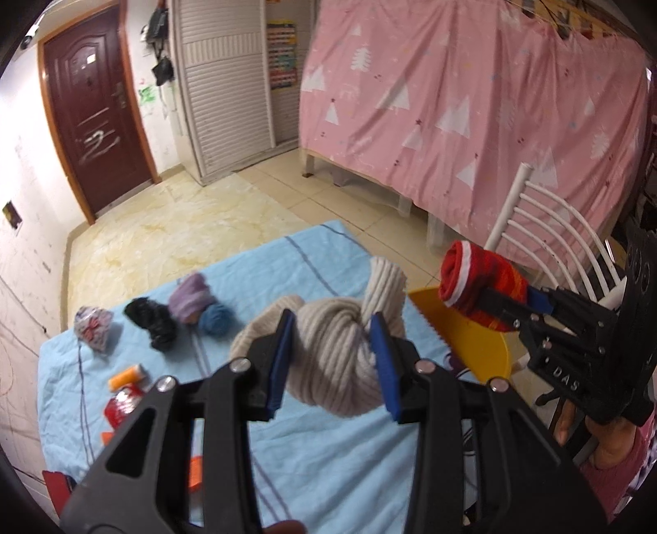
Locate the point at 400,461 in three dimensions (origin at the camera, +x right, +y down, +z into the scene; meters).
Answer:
(0.059, 0.176, 0.162)

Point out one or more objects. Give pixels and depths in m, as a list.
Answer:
- pink curtain (472, 102): 0.905 m
- blue cloth (308, 452): 0.170 m
- yellow bin (464, 328): 0.461 m

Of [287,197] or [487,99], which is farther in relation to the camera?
[287,197]

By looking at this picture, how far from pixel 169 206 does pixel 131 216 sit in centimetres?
42.1

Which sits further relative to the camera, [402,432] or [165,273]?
[165,273]

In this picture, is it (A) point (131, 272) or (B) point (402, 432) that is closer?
(B) point (402, 432)

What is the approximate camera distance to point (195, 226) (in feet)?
5.064

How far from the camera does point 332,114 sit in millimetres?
1444

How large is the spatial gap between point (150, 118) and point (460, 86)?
243.7 cm

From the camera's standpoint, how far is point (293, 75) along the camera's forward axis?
74.68 inches

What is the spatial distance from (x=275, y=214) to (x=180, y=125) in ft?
3.861

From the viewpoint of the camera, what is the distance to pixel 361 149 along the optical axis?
1.443 m

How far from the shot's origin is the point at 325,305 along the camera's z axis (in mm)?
121

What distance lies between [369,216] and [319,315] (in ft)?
5.115

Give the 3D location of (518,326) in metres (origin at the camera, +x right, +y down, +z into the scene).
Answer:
(0.125, 0.045, 0.133)

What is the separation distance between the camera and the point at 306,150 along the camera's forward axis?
5.863ft

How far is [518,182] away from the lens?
42.9 cm

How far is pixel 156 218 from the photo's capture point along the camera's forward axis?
1.621m
